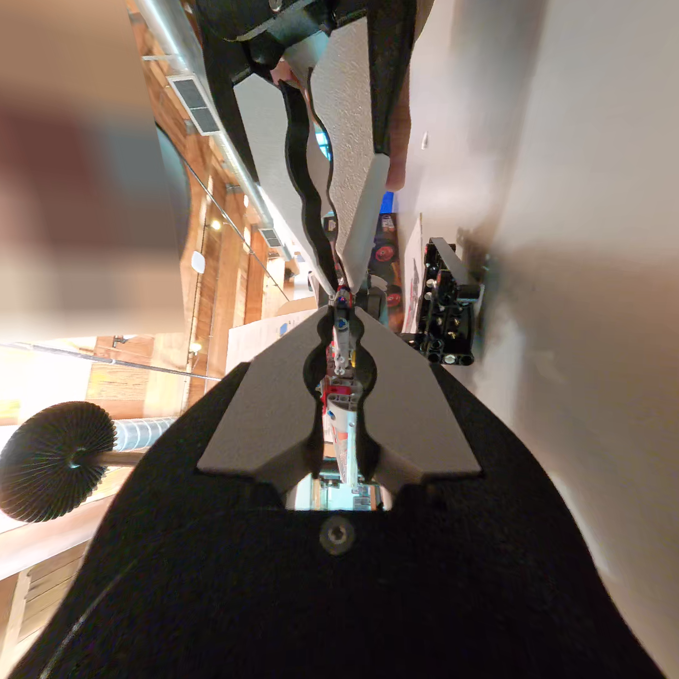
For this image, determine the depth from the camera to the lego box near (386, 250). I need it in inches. 19.6
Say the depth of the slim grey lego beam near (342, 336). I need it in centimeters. 14.1
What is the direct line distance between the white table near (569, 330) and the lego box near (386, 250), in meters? 0.439
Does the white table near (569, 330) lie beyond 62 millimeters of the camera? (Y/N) Y
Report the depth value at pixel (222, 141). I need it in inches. 154.6
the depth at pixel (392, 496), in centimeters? 7.5
